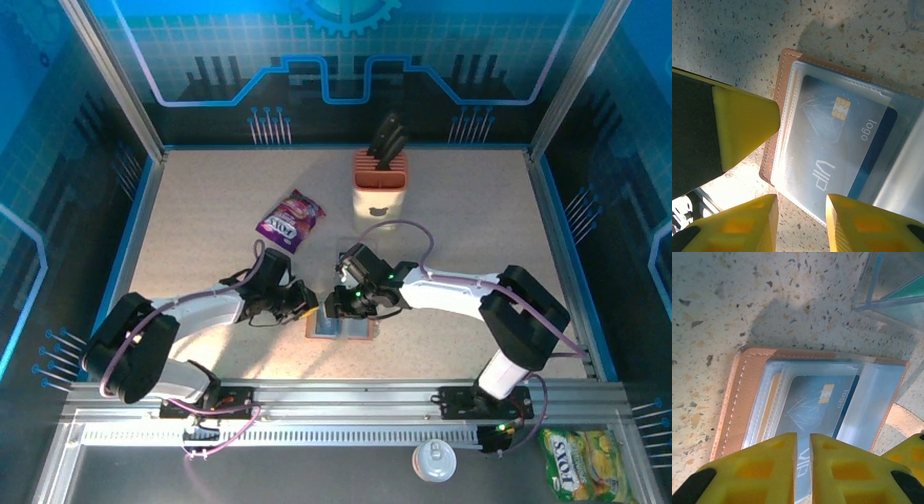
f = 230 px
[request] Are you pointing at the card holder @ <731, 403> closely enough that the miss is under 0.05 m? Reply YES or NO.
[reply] YES
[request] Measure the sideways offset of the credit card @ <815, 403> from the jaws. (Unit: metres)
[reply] Probably 0.006 m right.
